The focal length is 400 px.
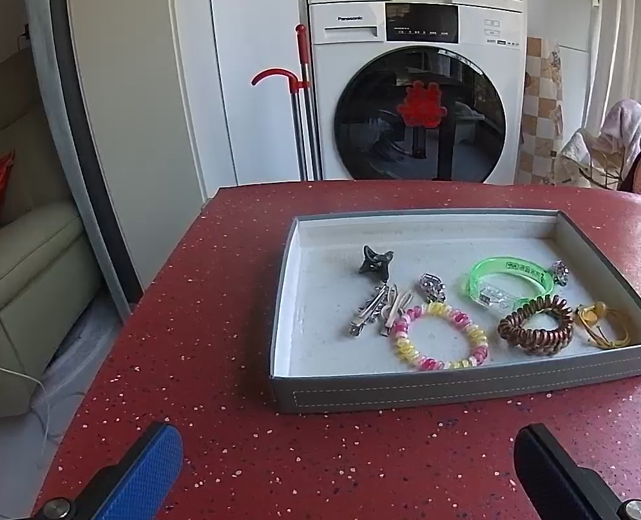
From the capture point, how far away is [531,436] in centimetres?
8.3

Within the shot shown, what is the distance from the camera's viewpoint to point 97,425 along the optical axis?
9.64 inches

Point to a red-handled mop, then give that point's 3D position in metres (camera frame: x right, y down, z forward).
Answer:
(303,50), at (-0.043, -0.468, 0.797)

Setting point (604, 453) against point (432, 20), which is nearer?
point (604, 453)

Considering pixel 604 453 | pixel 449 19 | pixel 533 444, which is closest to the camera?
pixel 533 444

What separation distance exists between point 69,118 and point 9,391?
66.9 centimetres

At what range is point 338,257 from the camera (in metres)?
0.391

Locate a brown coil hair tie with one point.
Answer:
(536, 324)

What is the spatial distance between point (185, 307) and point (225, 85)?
904 millimetres

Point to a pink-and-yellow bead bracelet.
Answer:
(439,335)

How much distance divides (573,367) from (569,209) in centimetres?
33.0

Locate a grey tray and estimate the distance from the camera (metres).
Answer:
(459,385), 0.223 metres

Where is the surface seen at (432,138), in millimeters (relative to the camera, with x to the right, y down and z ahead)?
(315, -359, 1080)

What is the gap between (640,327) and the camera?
0.791ft

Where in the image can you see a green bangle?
[508,284]

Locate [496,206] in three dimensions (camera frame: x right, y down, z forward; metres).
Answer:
(0.225, -0.074, 0.476)

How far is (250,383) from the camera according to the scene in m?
0.270

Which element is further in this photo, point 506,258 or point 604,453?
point 506,258

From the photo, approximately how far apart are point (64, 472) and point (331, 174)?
3.512 ft

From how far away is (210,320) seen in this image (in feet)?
1.102

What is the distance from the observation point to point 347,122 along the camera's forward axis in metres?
1.080

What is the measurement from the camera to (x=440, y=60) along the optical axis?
95.6 centimetres
